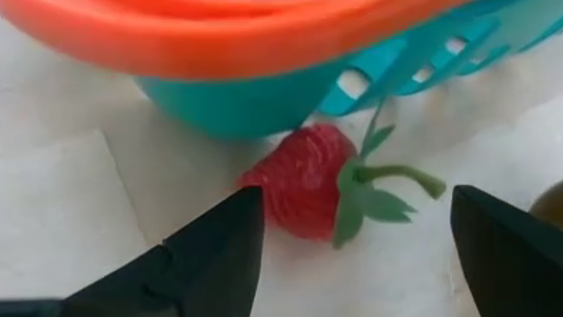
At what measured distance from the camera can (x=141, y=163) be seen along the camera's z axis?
0.132 meters

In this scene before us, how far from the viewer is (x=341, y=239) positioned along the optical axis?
134 mm

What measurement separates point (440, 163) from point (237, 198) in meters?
0.083

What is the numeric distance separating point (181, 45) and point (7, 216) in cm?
9.2

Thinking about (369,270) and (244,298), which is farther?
(369,270)

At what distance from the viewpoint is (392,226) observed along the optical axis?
5.50 inches

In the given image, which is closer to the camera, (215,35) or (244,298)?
(215,35)

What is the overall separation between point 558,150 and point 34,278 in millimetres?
175

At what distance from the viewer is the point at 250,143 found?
0.462 feet

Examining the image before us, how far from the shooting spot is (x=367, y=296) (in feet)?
0.425

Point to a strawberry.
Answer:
(299, 178)

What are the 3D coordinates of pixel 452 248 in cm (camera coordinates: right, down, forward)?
(5.4, 2.9, 14.1)

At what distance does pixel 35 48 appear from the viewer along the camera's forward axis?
5.47 inches

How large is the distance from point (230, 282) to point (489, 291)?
0.050 meters

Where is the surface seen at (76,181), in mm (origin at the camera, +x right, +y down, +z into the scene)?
(-54, 6, 127)

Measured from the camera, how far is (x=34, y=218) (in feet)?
0.397

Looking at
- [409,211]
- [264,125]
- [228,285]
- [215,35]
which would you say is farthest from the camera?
[409,211]

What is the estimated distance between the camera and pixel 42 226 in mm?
121
